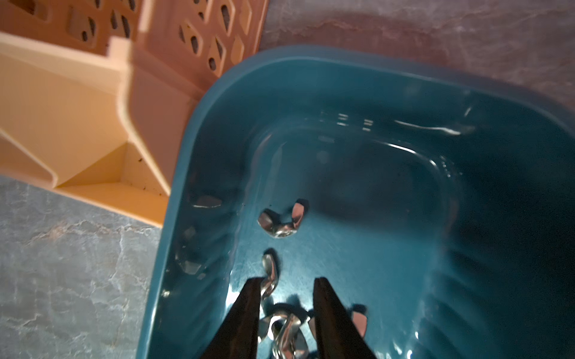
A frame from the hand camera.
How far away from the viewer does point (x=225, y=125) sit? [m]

Approximately 0.100 m.

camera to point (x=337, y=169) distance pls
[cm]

I'd estimate 13.8 cm.

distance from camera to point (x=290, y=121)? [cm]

Close to 13.7 cm.

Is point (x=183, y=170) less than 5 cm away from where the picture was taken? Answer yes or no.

no

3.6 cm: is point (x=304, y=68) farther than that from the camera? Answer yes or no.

yes

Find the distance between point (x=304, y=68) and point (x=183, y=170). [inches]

The distance is about 2.6 in.

